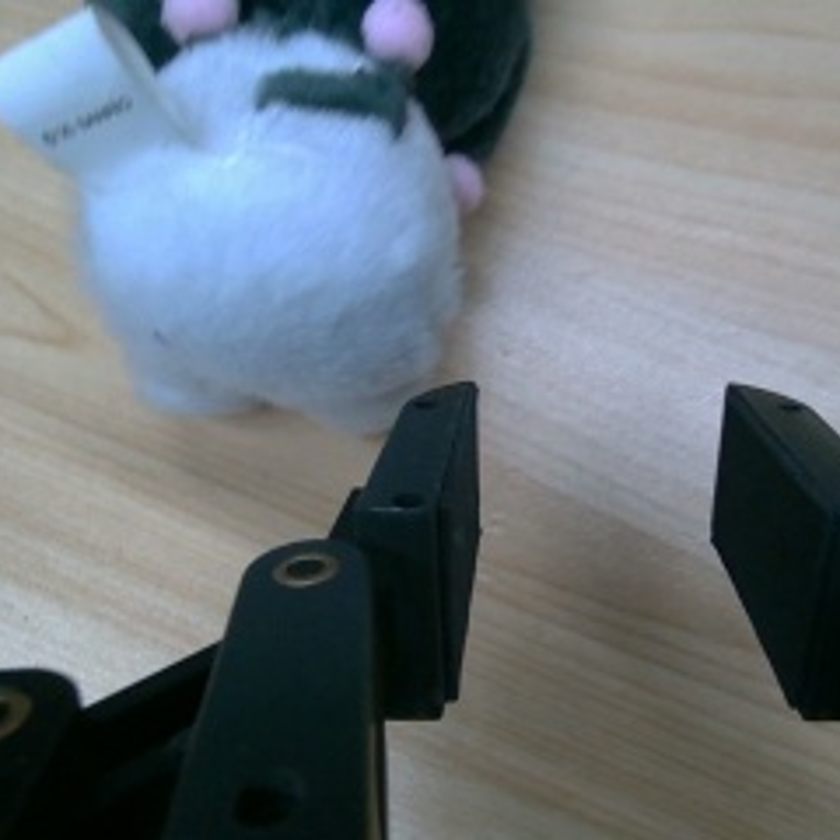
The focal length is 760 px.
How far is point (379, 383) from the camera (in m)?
0.101
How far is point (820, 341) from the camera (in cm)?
14.3
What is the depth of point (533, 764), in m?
0.119
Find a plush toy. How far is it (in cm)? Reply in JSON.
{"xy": [274, 260], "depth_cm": 9.2}
